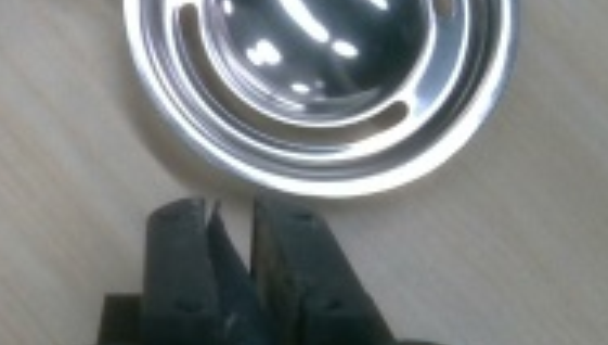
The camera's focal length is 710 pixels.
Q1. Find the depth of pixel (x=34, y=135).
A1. 144 mm.

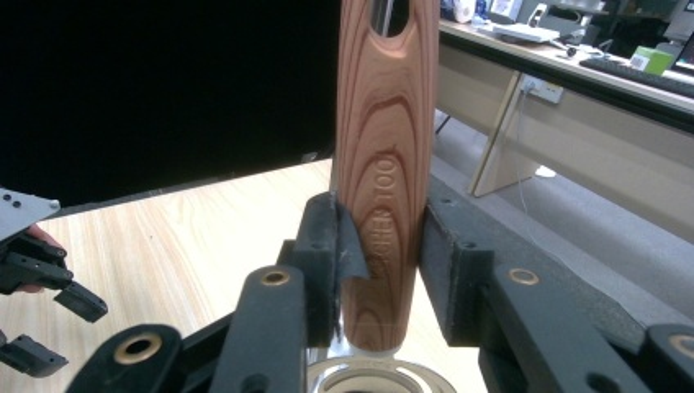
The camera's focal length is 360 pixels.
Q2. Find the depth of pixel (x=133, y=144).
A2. 718 mm.

